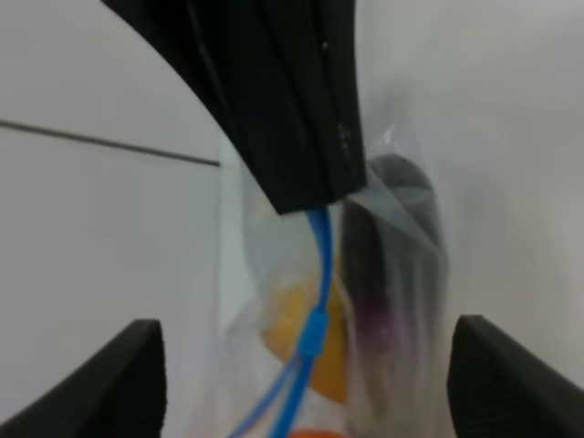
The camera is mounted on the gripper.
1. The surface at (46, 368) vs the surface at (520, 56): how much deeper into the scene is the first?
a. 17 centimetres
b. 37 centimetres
a
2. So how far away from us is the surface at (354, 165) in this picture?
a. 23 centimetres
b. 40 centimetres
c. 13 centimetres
c
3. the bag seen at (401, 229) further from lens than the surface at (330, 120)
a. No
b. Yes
b
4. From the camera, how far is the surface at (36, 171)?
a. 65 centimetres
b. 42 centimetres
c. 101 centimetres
b
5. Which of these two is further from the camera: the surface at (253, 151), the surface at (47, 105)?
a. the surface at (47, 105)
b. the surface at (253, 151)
a
